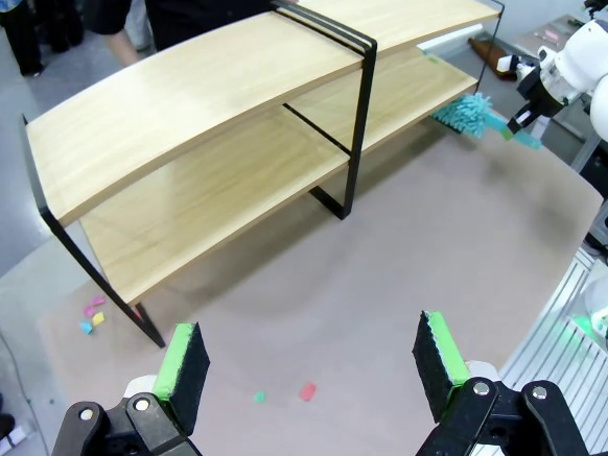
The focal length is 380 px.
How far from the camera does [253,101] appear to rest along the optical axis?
14.97 inches

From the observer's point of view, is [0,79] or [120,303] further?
[0,79]

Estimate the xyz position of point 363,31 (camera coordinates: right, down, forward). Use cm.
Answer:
(8.3, -27.8, 48.2)

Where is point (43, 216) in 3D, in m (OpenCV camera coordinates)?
(-0.236, -0.011, 0.286)

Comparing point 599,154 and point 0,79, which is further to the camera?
point 0,79

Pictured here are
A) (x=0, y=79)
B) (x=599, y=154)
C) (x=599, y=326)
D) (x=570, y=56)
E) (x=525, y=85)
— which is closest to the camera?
(x=570, y=56)

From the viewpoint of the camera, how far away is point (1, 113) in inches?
87.36

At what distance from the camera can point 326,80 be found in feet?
1.375

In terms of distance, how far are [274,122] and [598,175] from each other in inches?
85.45

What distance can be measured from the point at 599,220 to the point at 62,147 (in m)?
2.230

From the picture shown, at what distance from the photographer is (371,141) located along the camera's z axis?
611 mm

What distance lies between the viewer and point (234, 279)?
2.109 ft

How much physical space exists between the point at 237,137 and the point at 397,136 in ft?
1.369

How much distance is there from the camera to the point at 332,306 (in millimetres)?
617

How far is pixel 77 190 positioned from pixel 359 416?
478 millimetres

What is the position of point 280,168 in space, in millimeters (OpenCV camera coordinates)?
(-36, -90, 570)

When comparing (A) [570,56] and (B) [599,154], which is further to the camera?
(B) [599,154]

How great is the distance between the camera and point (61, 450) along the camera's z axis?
2.76 inches

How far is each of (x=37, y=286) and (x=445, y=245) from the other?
142.9 cm

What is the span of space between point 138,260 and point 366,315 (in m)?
0.365

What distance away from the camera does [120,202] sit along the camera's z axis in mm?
529

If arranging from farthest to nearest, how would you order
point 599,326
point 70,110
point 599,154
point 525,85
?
point 599,154, point 599,326, point 525,85, point 70,110

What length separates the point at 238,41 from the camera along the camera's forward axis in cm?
45.8
